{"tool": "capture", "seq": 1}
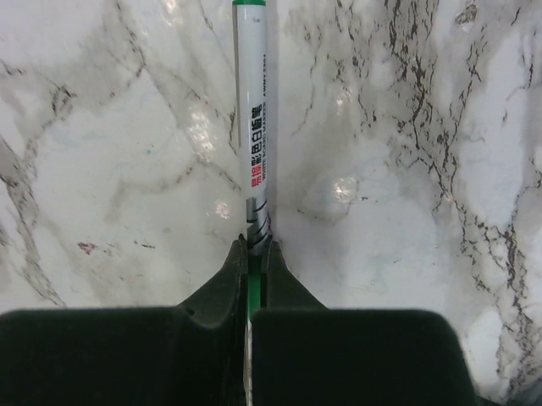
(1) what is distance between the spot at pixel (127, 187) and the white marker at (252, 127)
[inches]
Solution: 2.6 inches.
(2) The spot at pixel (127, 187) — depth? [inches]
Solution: 5.7 inches.
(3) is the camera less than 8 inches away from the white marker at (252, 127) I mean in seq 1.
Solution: Yes.
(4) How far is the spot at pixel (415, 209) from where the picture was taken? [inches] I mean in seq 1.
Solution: 5.5 inches.
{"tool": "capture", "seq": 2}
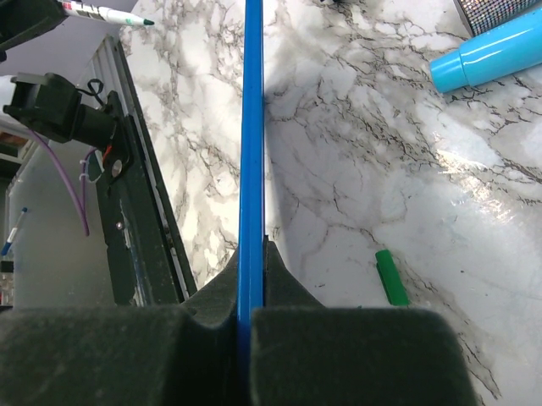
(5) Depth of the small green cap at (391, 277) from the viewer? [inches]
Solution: 9.5 inches.
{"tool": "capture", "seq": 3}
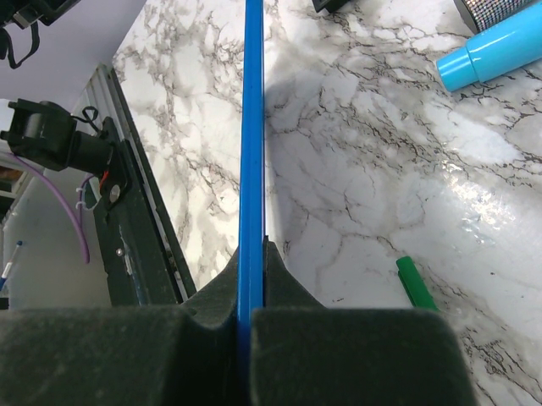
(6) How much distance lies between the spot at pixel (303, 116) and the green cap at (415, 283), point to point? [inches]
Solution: 7.5 inches.
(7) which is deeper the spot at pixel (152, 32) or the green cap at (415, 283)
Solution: The spot at pixel (152, 32).
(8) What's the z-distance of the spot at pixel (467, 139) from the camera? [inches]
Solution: 9.2 inches.
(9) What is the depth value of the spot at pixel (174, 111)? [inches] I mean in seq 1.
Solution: 5.1 inches.
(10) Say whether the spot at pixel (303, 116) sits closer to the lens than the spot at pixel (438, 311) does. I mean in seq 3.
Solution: No.
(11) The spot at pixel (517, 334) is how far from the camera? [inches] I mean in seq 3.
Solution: 7.6 inches.
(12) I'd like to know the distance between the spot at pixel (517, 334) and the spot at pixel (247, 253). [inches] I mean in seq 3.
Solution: 7.7 inches.
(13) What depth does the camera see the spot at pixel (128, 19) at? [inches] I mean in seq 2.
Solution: 8.9 inches.
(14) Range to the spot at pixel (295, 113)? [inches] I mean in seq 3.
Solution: 13.4 inches.
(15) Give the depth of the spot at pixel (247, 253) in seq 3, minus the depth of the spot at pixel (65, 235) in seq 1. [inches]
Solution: -2.9 inches.
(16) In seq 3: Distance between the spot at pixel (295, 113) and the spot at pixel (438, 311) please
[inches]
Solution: 8.7 inches.
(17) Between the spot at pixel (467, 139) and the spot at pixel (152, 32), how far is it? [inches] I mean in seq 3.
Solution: 22.8 inches.
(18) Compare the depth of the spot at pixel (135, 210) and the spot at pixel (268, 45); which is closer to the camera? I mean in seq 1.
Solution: The spot at pixel (268, 45).
